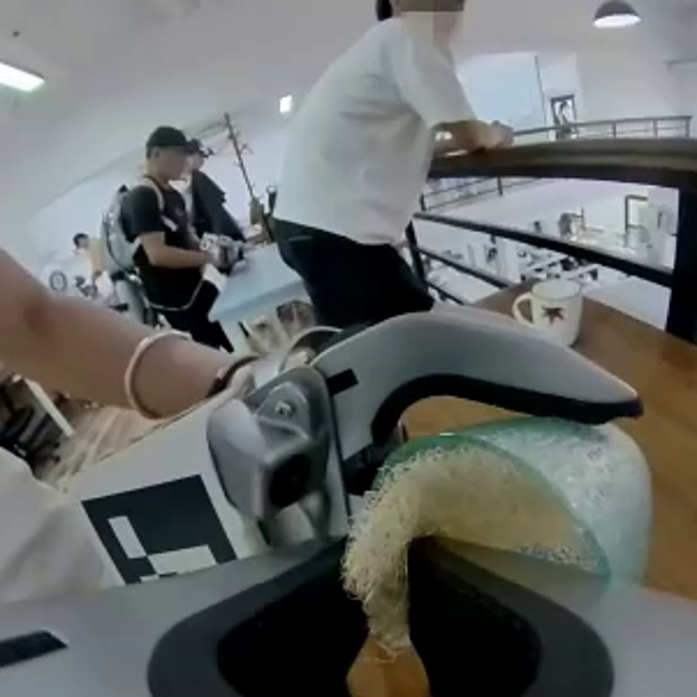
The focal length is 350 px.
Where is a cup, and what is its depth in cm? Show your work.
Location: (554, 302)
Endpoints: (527, 292), (579, 318)
Size in pixels = √((579 − 527)² + (318 − 292)²) = 58 px
True size ≈ 8.7 cm
Depth = focal length × true size ÷ size in pixels = 350 × 8.7 ÷ 58 = 52.5 cm
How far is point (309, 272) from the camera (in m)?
0.992
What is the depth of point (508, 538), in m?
0.094
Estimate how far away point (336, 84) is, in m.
0.737
